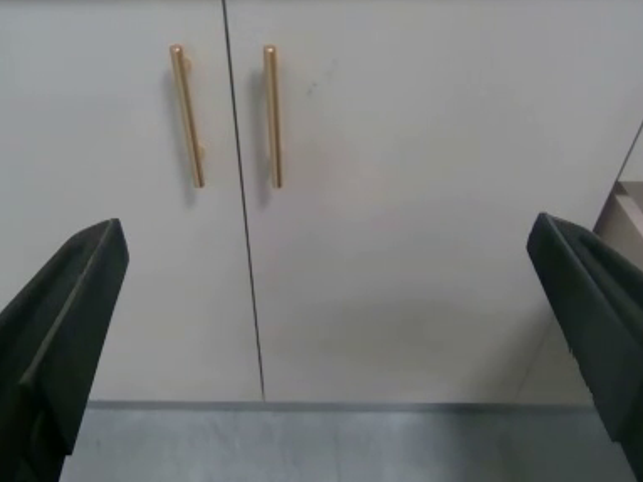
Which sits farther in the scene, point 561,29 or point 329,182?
point 329,182

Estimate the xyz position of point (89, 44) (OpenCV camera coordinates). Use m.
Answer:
(-0.201, -0.170, 0.465)

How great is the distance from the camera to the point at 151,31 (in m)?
0.459

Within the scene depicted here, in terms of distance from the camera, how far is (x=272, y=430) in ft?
3.032

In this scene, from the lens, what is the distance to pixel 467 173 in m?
0.576

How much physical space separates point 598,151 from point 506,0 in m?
0.198

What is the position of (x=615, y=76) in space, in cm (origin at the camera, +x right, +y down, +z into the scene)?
(26.4, -14.8, 51.0)

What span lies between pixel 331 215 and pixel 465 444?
54.1 cm

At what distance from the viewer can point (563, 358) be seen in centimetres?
80.0

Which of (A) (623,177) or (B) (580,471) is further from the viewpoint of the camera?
(B) (580,471)

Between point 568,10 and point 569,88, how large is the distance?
74 millimetres

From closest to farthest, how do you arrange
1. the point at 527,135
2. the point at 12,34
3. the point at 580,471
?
the point at 12,34 → the point at 527,135 → the point at 580,471

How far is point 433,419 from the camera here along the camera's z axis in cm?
95.6

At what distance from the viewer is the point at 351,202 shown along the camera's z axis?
59.5 cm

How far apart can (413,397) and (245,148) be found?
20.40 inches

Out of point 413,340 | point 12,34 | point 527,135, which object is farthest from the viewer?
point 413,340

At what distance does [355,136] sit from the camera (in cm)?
54.0

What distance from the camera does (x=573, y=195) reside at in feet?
1.982

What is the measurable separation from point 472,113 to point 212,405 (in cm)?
67.0

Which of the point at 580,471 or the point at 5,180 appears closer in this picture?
the point at 5,180

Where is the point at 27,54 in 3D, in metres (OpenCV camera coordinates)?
(-0.259, -0.164, 0.468)

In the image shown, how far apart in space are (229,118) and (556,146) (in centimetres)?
32.5

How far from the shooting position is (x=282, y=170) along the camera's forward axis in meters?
0.564
